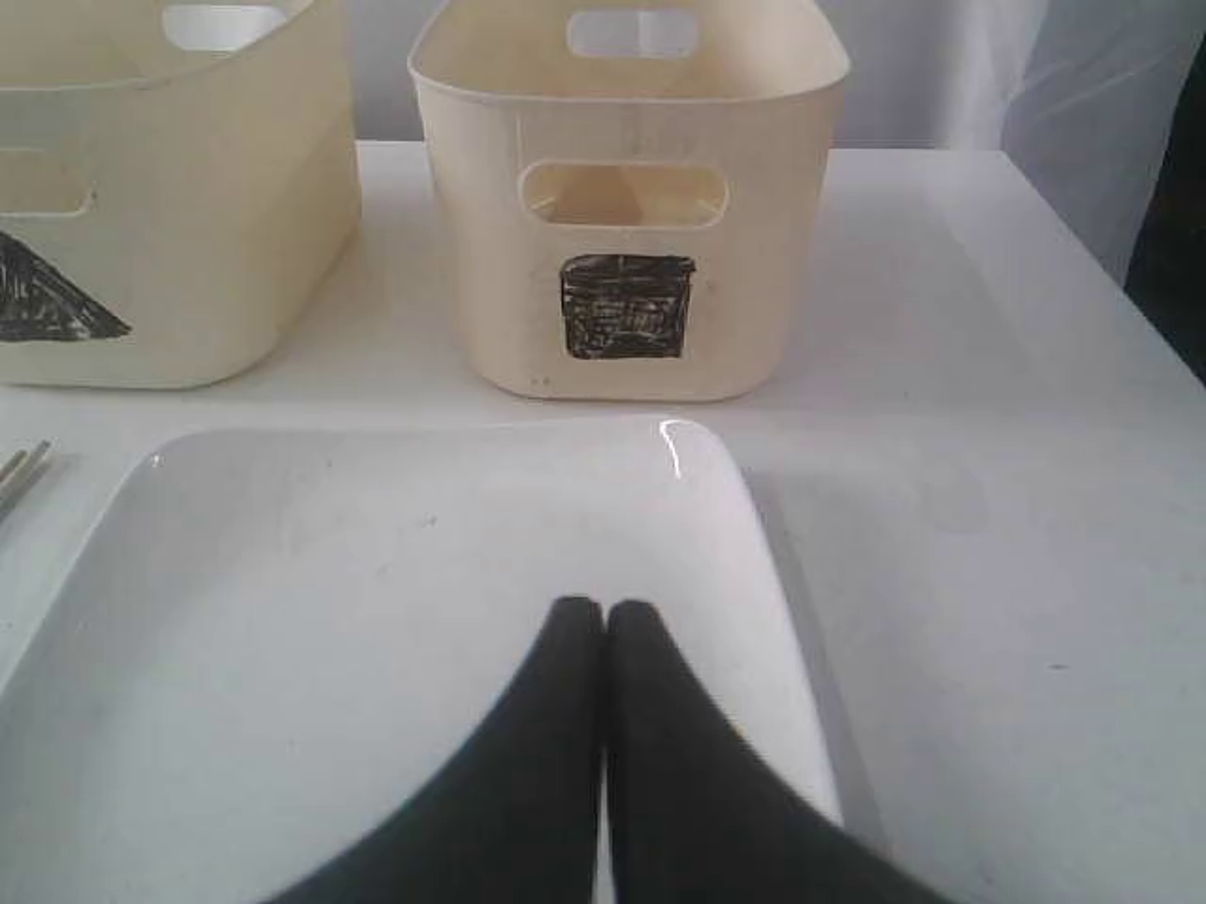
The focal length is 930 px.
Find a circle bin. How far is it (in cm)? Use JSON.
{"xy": [630, 149], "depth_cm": 33.6}
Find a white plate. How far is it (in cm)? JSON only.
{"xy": [294, 613], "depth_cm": 34.2}
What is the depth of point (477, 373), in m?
0.472
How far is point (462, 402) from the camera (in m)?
0.452
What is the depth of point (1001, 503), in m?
0.389
